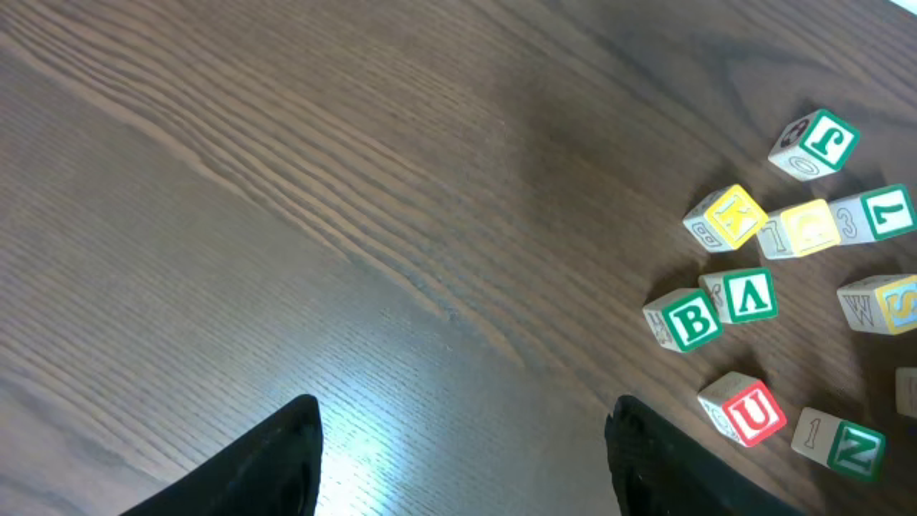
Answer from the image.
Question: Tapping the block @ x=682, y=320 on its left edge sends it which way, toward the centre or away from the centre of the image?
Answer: away from the centre

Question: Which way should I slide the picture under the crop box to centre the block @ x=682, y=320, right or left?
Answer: left

